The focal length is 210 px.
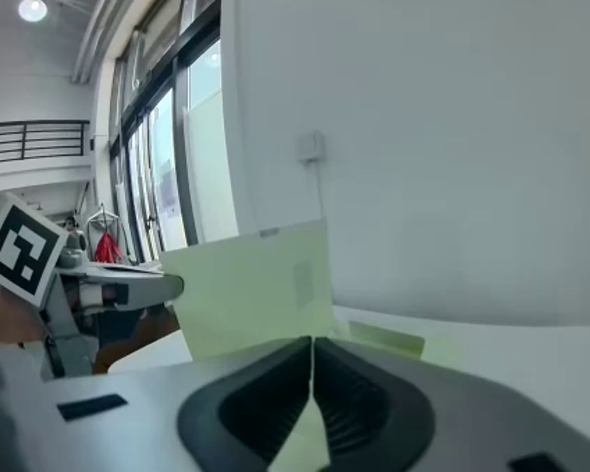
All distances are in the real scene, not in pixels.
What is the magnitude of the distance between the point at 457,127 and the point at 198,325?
2.110ft

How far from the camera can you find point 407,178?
47.9 cm

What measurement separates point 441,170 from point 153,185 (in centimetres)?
251.5

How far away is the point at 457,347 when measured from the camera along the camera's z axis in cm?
32.4

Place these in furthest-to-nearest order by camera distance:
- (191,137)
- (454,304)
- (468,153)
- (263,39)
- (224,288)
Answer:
(191,137), (263,39), (454,304), (468,153), (224,288)

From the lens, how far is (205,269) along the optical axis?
0.23 metres

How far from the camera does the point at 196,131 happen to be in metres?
1.50

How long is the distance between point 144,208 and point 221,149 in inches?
61.03

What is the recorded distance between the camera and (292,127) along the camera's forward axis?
644 millimetres

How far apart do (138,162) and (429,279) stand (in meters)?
2.99

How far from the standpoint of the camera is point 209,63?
1.34m

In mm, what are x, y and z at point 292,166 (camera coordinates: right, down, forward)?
(-9, -229, 670)

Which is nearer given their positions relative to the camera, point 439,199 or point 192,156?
point 439,199

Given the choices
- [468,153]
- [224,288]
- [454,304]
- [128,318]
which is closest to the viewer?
[128,318]

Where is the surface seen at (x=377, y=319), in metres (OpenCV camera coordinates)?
(0.218, 0.226, 0.512)

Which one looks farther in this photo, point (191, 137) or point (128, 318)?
point (191, 137)

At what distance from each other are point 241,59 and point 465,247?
105.6 centimetres

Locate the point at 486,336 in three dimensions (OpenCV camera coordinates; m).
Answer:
(0.403, 0.220, 0.317)

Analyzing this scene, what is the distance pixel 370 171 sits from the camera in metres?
0.53

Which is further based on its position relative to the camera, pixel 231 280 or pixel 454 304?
pixel 454 304

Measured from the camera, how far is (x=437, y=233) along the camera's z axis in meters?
0.46

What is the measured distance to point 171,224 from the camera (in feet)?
6.19

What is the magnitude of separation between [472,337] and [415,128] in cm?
51.3
